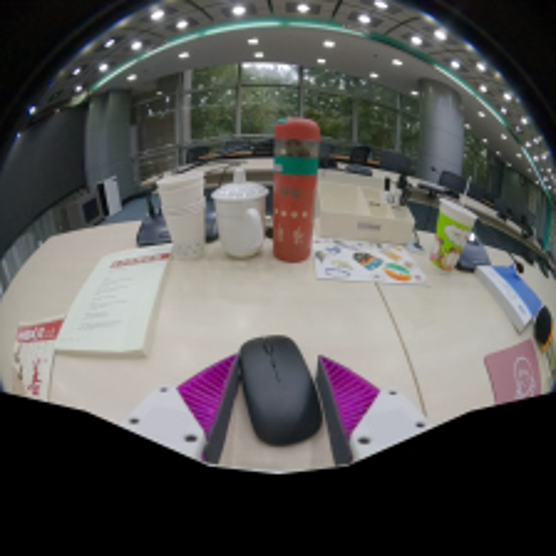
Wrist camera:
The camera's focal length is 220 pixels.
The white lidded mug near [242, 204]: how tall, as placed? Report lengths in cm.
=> approx. 12.0 cm
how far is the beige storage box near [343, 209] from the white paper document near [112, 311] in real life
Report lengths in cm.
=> approx. 46.5 cm
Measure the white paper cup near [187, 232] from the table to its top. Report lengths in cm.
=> approx. 8.0 cm
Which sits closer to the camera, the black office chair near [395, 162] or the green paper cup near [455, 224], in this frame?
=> the green paper cup
